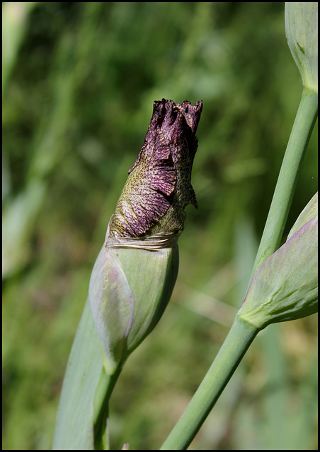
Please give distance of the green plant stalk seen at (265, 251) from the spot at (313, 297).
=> 1.7 cm
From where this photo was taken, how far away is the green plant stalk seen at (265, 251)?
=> 17.1 cm
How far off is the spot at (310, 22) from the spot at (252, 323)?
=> 8.0 cm
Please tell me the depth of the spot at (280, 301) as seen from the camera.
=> 16.9 cm
